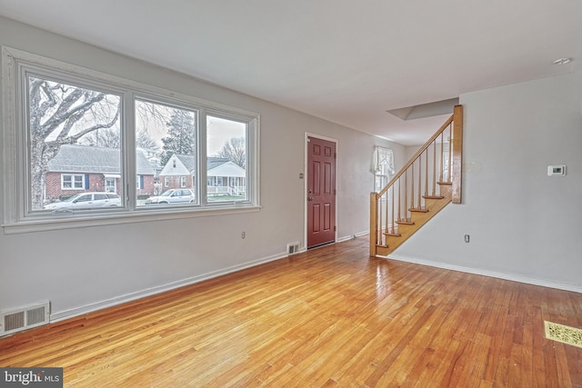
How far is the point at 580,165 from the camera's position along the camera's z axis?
312 centimetres

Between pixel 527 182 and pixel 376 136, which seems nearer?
pixel 527 182

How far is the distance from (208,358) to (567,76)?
15.5 ft

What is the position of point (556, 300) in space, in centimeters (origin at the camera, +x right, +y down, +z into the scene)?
(280, 112, 288)

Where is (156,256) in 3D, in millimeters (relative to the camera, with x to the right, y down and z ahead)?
(-1492, 698, 3031)

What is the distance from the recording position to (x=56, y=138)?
2.42 meters

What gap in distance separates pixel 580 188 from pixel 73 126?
17.7ft

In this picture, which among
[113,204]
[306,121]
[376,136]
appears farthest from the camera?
[376,136]

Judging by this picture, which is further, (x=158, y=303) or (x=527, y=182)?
(x=527, y=182)

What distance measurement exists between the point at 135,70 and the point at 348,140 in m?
4.29

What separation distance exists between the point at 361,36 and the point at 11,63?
287cm

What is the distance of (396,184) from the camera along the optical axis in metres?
7.95

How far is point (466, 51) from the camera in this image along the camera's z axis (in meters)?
2.63

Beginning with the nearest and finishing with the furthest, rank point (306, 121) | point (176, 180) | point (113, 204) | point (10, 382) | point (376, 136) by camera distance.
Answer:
point (10, 382)
point (113, 204)
point (176, 180)
point (306, 121)
point (376, 136)

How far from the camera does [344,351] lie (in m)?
1.98

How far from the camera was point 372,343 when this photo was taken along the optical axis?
2.07m

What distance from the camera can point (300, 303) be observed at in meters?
2.80

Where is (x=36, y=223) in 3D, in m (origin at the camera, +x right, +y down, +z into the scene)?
(-2.14, 0.25, 2.29)

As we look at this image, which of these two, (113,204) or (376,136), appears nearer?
(113,204)

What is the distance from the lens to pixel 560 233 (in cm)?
323

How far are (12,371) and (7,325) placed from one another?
2.01 feet

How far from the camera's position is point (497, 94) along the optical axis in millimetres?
3598

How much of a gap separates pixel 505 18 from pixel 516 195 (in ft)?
7.60
